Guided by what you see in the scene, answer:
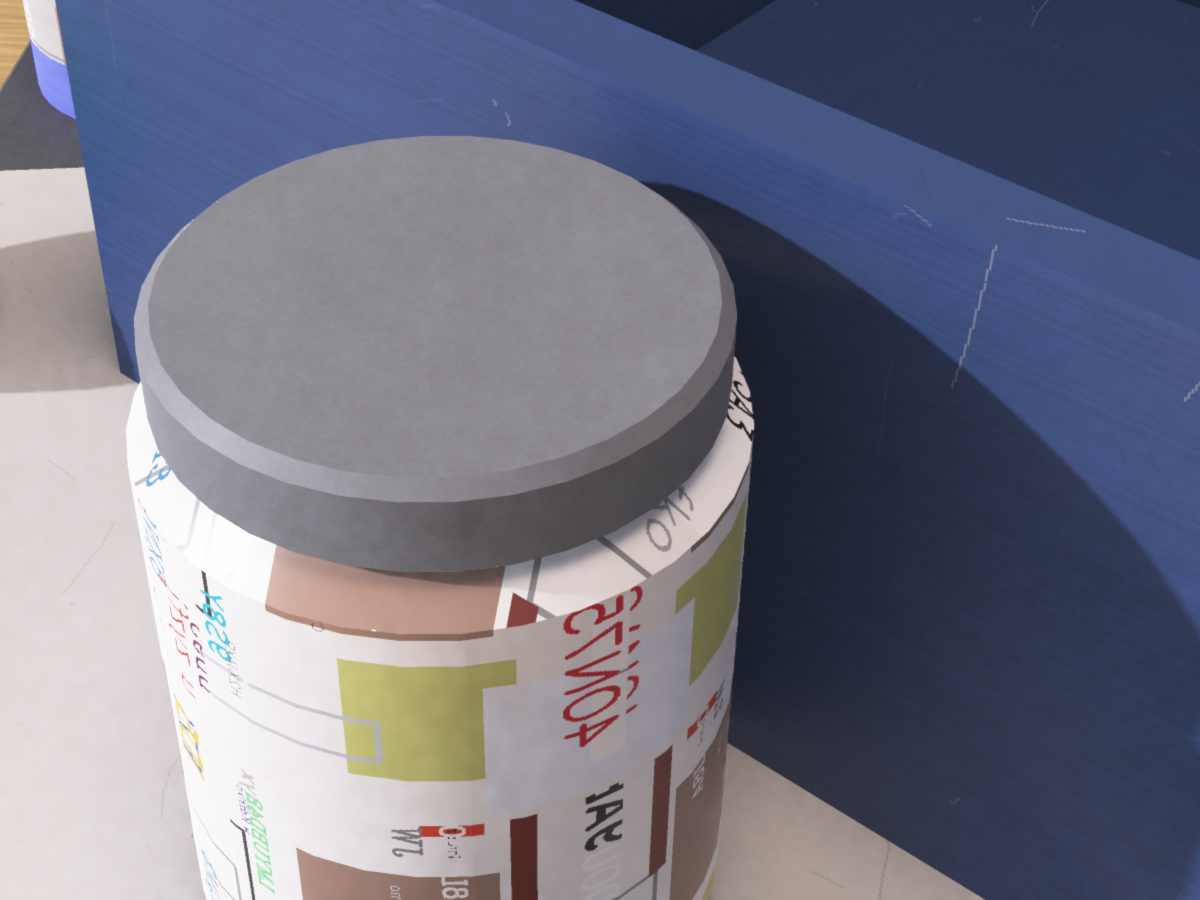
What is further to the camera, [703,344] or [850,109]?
[850,109]

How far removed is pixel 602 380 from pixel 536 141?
7.2cm

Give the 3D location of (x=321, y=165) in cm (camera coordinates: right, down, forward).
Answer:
(-3.8, -3.9, 28.1)

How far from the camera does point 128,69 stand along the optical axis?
368 mm

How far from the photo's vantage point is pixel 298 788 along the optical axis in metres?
0.27

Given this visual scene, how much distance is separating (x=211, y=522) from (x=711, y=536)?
6.2 centimetres

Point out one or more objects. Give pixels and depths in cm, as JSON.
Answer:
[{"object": "jar", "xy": [445, 526], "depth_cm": 23.5}]

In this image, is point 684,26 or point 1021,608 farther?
point 684,26

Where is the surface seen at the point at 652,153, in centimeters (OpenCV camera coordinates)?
(0.7, -4.2, 29.2)

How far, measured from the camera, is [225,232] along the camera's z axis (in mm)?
269

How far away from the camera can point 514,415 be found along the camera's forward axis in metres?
0.24

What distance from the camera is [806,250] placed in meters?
0.28

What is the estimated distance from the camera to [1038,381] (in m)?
0.27

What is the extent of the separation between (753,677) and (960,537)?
6.1cm

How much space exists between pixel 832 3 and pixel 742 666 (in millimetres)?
261

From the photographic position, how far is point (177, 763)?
13.72 inches

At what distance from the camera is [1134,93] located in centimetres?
51.4

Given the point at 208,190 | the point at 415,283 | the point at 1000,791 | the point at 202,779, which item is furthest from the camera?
the point at 208,190
